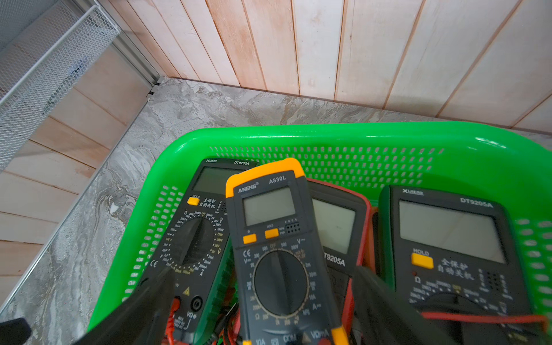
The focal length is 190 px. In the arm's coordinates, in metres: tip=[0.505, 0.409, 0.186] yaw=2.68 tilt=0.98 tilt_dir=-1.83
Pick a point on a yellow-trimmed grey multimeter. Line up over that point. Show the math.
Yellow-trimmed grey multimeter: pixel (288, 308)
Spot straight below the gripper: (281, 279)
Gap right in the image ~ 0.004 m
Gap up in the image ~ -0.014 m
Image right, in the arm's axes = (cos(yaw), sin(yaw)) = (cos(2.68), sin(2.68)) = (-0.895, 0.445)
Image up, in the arm's axes = (-sin(yaw), cos(yaw)) = (-0.445, -0.895)
Move = gap right * image right + gap up * image up = 0.004 * (-0.895, 0.445) + (-0.014) * (-0.445, -0.895) = (0.003, 0.014) m
Target = tip + move = (0.505, 0.409) + (0.003, 0.014) = (0.508, 0.423) m
Distance to move = sqrt(0.003**2 + 0.014**2) = 0.014 m
Already lined up (within 0.02 m)? 0.014 < 0.02, so yes
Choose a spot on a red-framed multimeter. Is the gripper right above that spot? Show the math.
Red-framed multimeter: pixel (342, 207)
Spot straight below the gripper: (281, 279)
Gap right in the image ~ 0.048 m
Gap up in the image ~ 0.053 m
Image right, in the arm's axes = (cos(yaw), sin(yaw)) = (cos(2.68), sin(2.68)) = (-0.895, 0.445)
Image up, in the arm's axes = (-sin(yaw), cos(yaw)) = (-0.445, -0.895)
Move = gap right * image right + gap up * image up = 0.048 * (-0.895, 0.445) + 0.053 * (-0.445, -0.895) = (-0.067, -0.026) m
Target = tip + move = (0.505, 0.409) + (-0.067, -0.026) = (0.438, 0.383) m
Distance to move = sqrt((-0.067)**2 + (-0.026)**2) = 0.072 m
Lined up (within 0.02 m)? 0.072 >= 0.02, so no
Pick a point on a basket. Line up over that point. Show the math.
Basket: pixel (476, 159)
Spot straight below the gripper: (281, 279)
Gap right in the image ~ 0.161 m
Gap up in the image ~ 0.085 m
Image right, in the arm's axes = (cos(yaw), sin(yaw)) = (cos(2.68), sin(2.68)) = (-0.895, 0.445)
Image up, in the arm's axes = (-sin(yaw), cos(yaw)) = (-0.445, -0.895)
Move = gap right * image right + gap up * image up = 0.161 * (-0.895, 0.445) + 0.085 * (-0.445, -0.895) = (-0.182, -0.004) m
Target = tip + move = (0.505, 0.409) + (-0.182, -0.004) = (0.323, 0.405) m
Distance to move = sqrt((-0.182)**2 + (-0.004)**2) = 0.182 m
Already lined up (within 0.02 m)? 0.182 >= 0.02, so no
